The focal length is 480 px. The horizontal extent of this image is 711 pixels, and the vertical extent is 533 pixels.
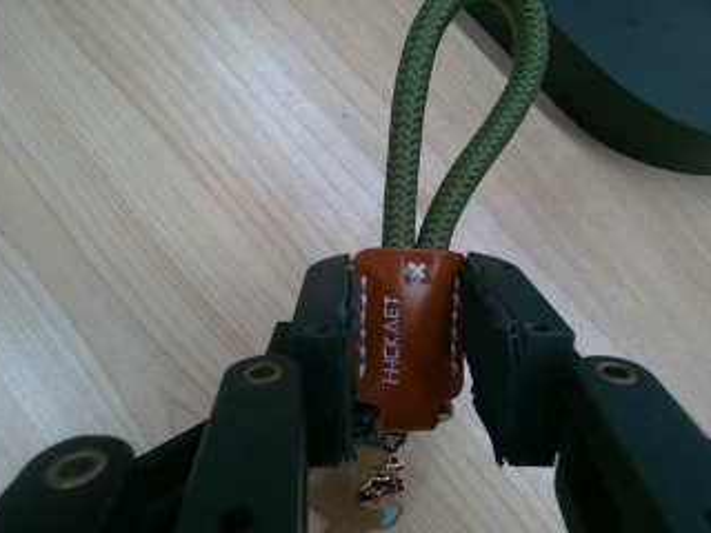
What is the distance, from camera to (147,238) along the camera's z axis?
0.585ft

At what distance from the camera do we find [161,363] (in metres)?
0.17

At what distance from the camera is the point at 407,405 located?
0.09 metres

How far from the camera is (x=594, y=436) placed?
0.196ft

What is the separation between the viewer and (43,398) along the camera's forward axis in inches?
6.62

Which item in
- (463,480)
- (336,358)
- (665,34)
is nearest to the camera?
(336,358)

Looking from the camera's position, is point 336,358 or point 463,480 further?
point 463,480

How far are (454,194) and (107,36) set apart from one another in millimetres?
171

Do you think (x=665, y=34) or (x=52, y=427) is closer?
(x=52, y=427)

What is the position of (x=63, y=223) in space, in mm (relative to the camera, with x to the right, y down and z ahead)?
(-107, -16, 179)

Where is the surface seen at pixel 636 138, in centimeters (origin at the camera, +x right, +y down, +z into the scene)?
(10.4, -4.7, 17.5)

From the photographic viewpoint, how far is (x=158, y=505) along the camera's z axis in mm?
61

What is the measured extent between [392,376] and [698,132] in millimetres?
146

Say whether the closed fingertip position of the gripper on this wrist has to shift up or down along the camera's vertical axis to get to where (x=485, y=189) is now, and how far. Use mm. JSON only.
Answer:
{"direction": "up", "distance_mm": 36}

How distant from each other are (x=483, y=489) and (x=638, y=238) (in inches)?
4.31

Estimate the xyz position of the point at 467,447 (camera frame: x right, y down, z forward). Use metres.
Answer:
(0.039, 0.063, 0.166)

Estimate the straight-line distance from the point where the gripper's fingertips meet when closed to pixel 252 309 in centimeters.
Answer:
7.9

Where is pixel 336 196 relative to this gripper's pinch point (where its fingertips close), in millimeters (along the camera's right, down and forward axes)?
(-19, -33, 70)

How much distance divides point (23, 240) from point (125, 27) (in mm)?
92

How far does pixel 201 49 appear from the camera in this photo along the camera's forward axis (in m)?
0.19

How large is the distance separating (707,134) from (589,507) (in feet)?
0.49

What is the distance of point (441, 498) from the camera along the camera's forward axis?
0.16 m

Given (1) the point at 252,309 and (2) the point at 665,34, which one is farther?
(2) the point at 665,34

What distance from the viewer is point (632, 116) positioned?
167 mm

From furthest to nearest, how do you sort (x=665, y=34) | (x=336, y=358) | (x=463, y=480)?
(x=665, y=34) → (x=463, y=480) → (x=336, y=358)

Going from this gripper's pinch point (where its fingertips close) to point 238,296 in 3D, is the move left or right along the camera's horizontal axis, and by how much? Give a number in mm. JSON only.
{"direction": "left", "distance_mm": 54}

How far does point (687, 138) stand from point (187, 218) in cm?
18.0
